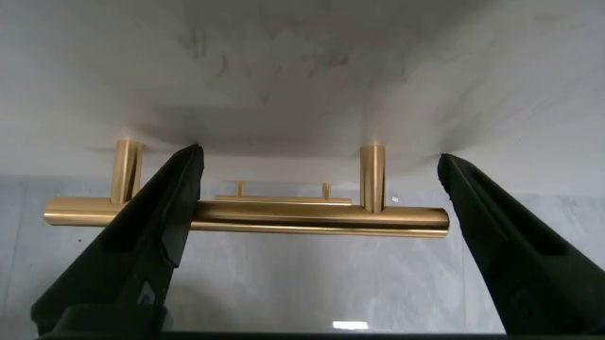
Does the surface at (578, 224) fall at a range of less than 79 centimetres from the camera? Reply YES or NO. YES
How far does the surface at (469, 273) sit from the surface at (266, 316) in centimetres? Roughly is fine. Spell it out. thirty-four centimetres
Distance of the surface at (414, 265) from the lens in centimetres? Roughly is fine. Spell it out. fifty-one centimetres
